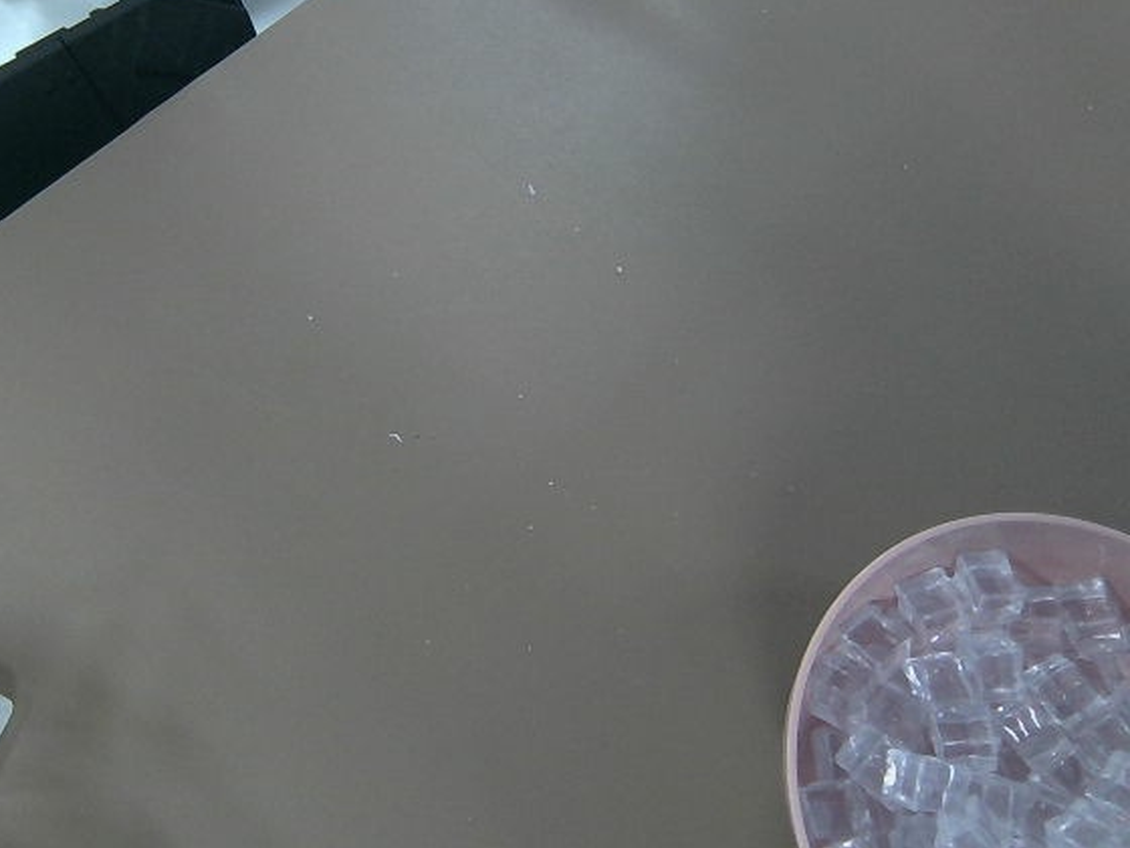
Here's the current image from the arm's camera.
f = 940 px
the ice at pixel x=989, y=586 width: 2.2cm.
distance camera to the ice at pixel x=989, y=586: 39.4cm.
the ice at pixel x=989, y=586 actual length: 3.2cm.
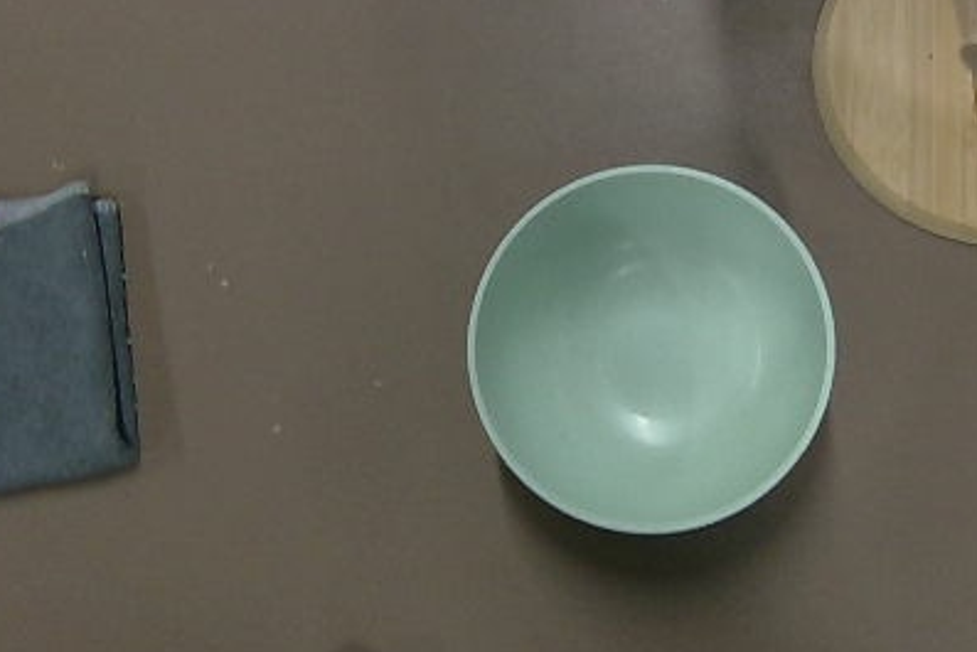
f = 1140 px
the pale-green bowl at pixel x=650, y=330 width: 13.3cm.
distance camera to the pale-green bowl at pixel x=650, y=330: 46.2cm.
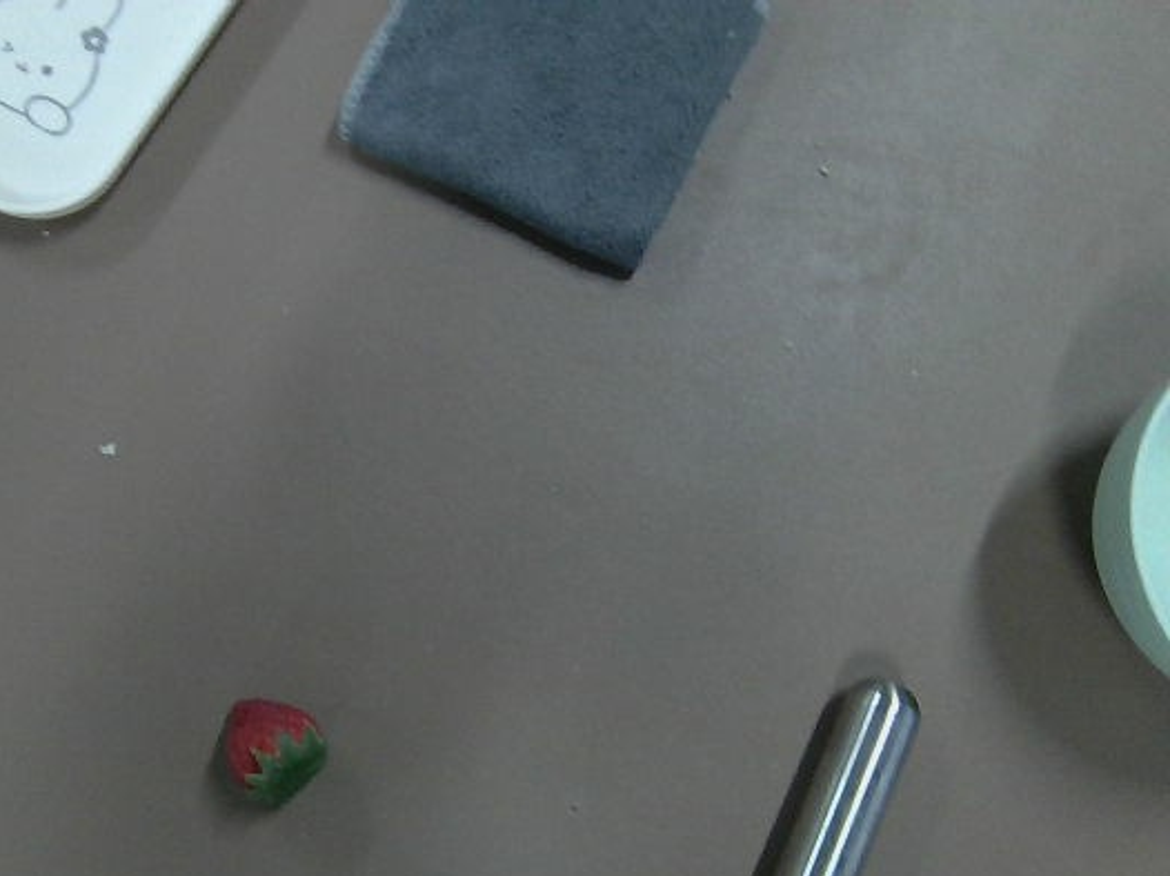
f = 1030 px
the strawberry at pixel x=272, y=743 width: 3.5cm.
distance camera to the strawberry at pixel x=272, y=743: 32.5cm.
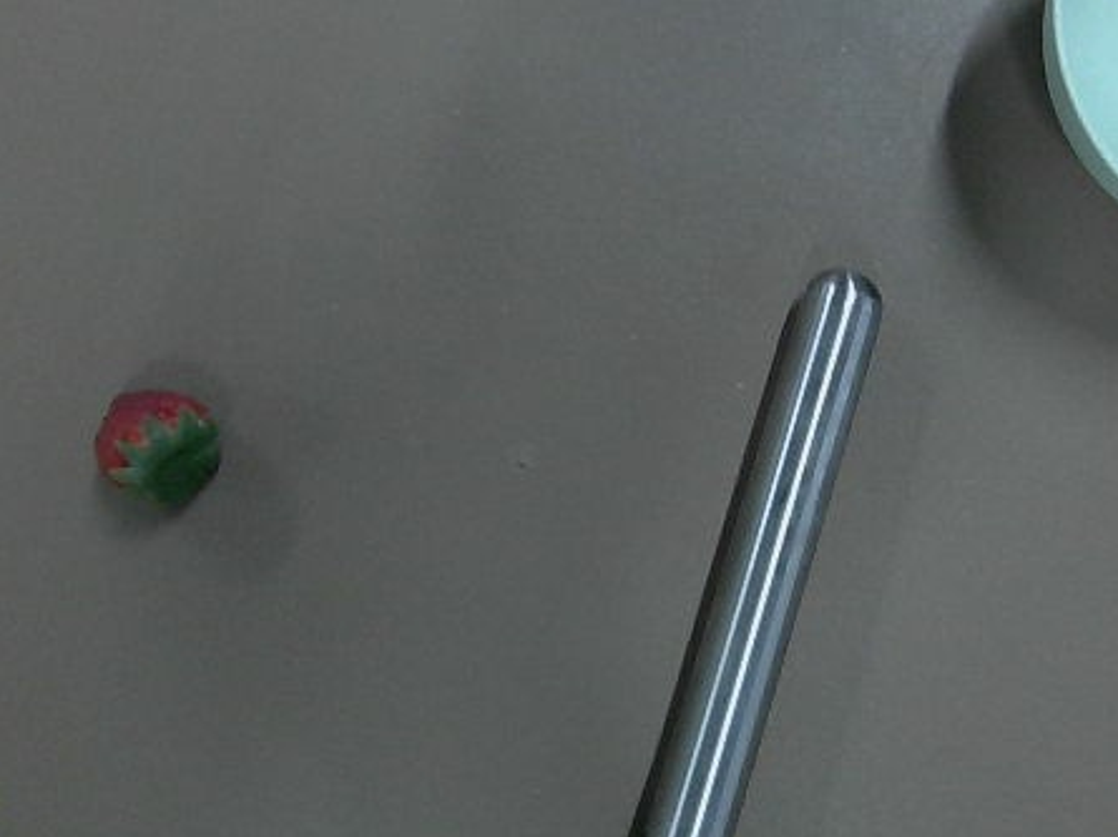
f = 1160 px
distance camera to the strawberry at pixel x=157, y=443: 32.1cm.
